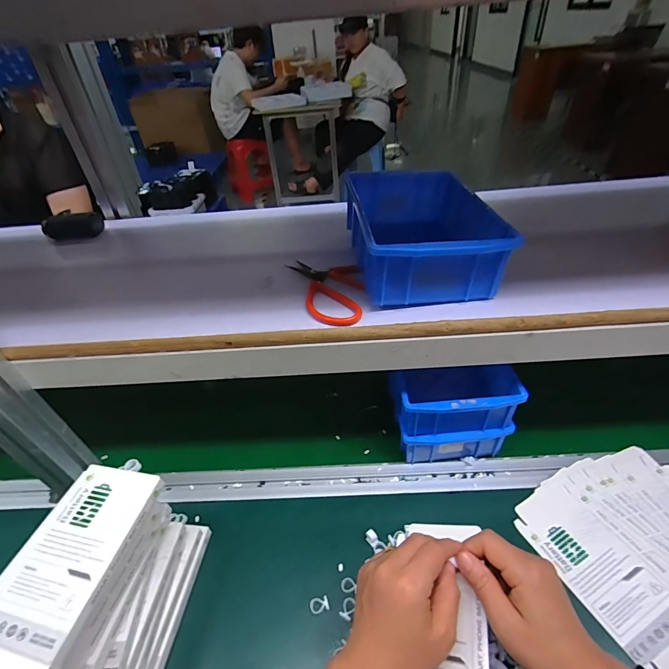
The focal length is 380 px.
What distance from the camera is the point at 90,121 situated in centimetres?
51.3

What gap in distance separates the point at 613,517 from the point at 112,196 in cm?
77.2

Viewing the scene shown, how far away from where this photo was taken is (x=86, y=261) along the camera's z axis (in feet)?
1.80

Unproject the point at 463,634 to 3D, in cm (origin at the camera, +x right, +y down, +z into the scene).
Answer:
(10.8, 25.3, 31.0)

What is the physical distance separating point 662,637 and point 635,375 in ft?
1.17

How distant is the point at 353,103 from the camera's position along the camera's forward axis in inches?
99.84

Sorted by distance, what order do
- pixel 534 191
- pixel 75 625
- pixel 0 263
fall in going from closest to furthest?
pixel 75 625, pixel 0 263, pixel 534 191

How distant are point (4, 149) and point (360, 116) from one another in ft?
7.01

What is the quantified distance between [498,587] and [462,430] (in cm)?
17.1

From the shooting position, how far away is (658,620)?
0.34m

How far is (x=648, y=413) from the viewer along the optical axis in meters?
0.60

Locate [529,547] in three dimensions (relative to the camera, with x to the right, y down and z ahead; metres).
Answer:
(0.210, 0.229, 0.399)

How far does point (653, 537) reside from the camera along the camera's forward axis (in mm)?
383

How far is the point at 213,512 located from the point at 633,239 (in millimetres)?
653

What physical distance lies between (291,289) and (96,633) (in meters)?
0.34

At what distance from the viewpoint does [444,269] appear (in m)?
0.34

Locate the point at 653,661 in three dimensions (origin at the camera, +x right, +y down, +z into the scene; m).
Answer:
(0.278, 0.285, 0.321)

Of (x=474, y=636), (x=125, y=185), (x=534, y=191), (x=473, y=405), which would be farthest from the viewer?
(x=534, y=191)

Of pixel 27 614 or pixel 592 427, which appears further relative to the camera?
pixel 592 427

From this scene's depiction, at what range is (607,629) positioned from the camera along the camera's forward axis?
34.1 cm

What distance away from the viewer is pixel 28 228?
0.55 meters

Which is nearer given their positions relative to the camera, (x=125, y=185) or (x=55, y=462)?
(x=55, y=462)

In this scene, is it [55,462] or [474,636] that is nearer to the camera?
[474,636]
